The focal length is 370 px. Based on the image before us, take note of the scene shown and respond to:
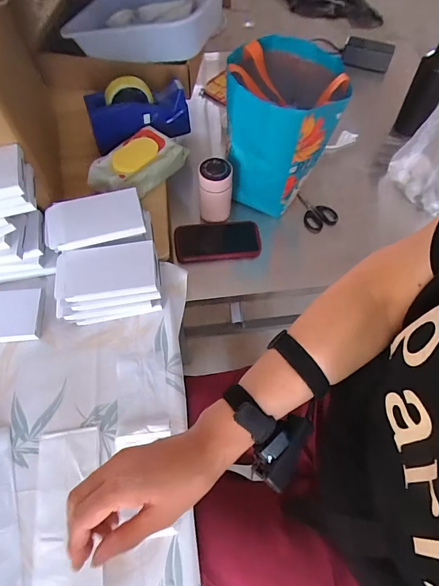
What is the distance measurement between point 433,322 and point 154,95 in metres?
0.717

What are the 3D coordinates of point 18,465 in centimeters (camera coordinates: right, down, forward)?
(-27.9, 23.9, 51.7)

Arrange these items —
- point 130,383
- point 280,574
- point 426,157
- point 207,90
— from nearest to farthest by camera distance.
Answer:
1. point 280,574
2. point 130,383
3. point 426,157
4. point 207,90

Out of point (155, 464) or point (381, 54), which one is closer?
point (155, 464)

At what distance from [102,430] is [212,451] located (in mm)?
272

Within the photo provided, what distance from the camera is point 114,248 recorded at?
594 mm

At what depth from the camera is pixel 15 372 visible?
576 millimetres

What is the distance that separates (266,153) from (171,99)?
0.264 m

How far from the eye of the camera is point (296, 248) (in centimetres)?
77.9

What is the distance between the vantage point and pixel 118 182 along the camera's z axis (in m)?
0.700

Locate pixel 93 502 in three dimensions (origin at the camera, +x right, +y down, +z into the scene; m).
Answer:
(-0.103, 0.170, 0.304)

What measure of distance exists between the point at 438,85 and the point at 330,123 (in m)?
0.440

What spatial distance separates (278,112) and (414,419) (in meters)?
0.509

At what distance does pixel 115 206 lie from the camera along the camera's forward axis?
62.9cm

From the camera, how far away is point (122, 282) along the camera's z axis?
57.6 cm

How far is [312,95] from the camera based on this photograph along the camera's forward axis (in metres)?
0.818

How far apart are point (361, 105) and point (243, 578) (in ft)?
3.744

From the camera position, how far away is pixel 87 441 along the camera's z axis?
1.739 feet

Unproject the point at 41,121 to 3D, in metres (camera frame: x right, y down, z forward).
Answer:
(-0.367, -0.353, 0.768)

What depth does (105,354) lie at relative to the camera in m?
0.594

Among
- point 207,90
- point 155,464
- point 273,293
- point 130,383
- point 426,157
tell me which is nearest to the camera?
point 155,464

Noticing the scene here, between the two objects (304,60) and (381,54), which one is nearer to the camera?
(304,60)

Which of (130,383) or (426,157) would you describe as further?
(426,157)
